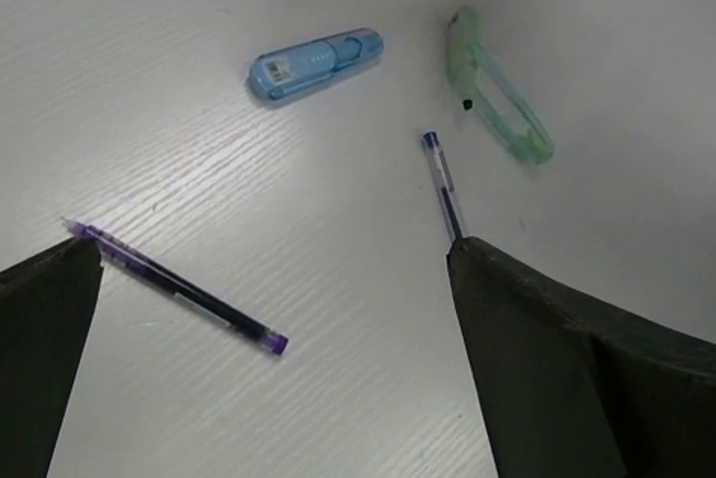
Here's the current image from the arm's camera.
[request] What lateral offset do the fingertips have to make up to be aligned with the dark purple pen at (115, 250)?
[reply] Left 79 mm
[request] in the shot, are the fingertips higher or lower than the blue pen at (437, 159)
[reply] Lower
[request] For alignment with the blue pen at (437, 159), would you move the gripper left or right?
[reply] Right
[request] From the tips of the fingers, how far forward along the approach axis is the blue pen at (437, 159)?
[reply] 147 mm
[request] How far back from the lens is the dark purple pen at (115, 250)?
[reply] 278 mm
